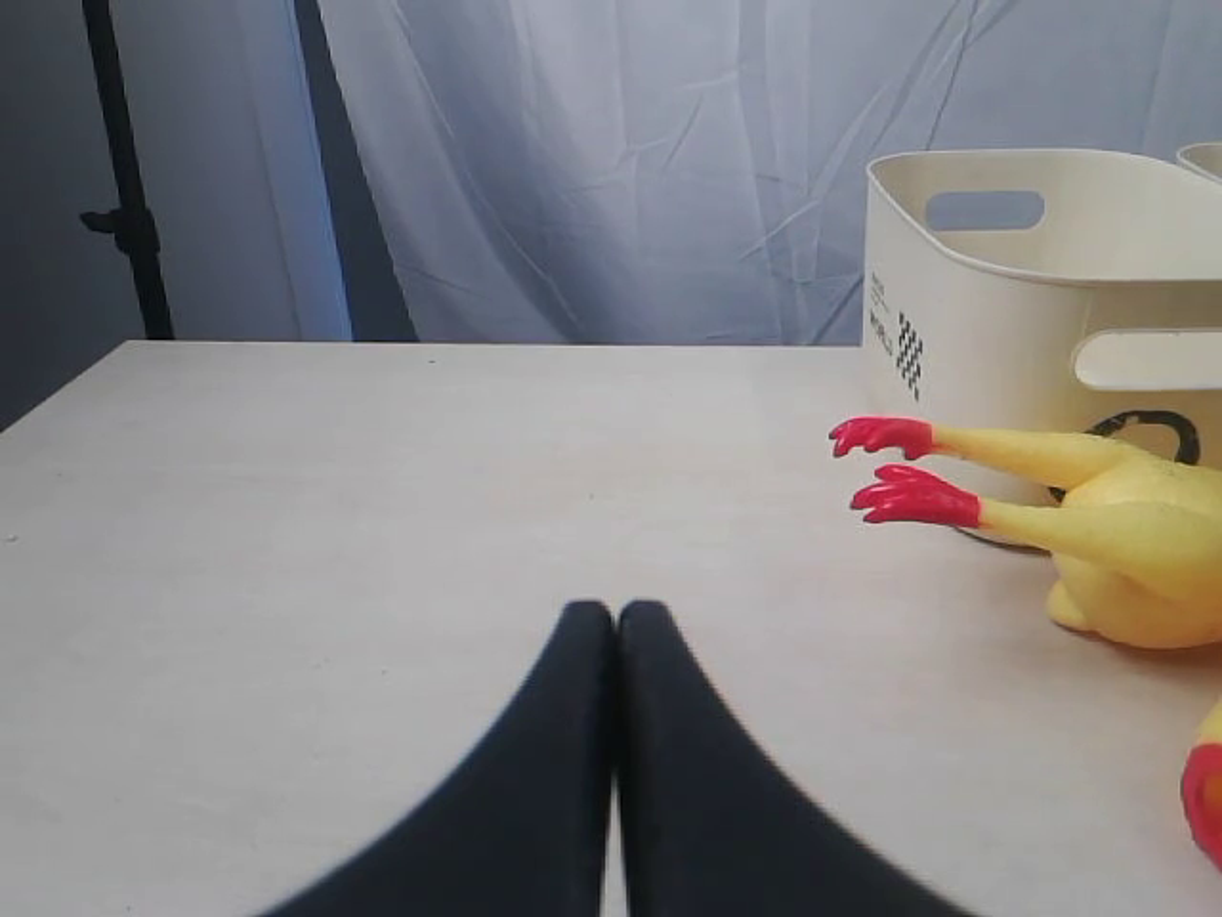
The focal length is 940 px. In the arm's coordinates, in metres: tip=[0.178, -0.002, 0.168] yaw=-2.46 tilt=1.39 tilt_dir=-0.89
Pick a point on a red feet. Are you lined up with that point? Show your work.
Red feet: pixel (909, 495)
Going straight down, the gripper lands: below the picture
Error right in the picture ≈ 0.111 m
Error up in the picture ≈ 0.201 m
Picture right, in the arm's axes = (cos(yaw), sin(yaw)) = (cos(-2.46), sin(-2.46)) = (-0.777, -0.630)
Picture up, in the arm's axes = (-sin(yaw), cos(yaw)) = (0.630, -0.777)
Move = error right × picture right + error up × picture up = 0.111 × (-0.777, -0.630) + 0.201 × (0.630, -0.777) = (0.040, -0.226) m
Goal = tip + move = (0.178, -0.002) + (0.040, -0.226) = (0.218, -0.228) m
Distance to move = √(0.040² + (-0.226)²) = 0.230 m
Lined up (within 0.02 m)? 0.230 ≥ 0.02, so no
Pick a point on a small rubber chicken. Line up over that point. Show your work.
Small rubber chicken: pixel (1131, 535)
Going straight down, the gripper lands: below the picture
Error right in the picture ≈ 0.192 m
Error up in the picture ≈ 0.193 m
Picture right, in the arm's axes = (cos(yaw), sin(yaw)) = (cos(-2.46), sin(-2.46)) = (-0.777, -0.630)
Picture up, in the arm's axes = (-sin(yaw), cos(yaw)) = (0.630, -0.777)
Move = error right × picture right + error up × picture up = 0.192 × (-0.777, -0.630) + 0.193 × (0.630, -0.777) = (-0.028, -0.271) m
Goal = tip + move = (0.178, -0.002) + (-0.028, -0.271) = (0.150, -0.273) m
Distance to move = √((-0.028)² + (-0.271)²) = 0.272 m
Lined up already (within 0.02 m)? 0.272 ≥ 0.02, so no
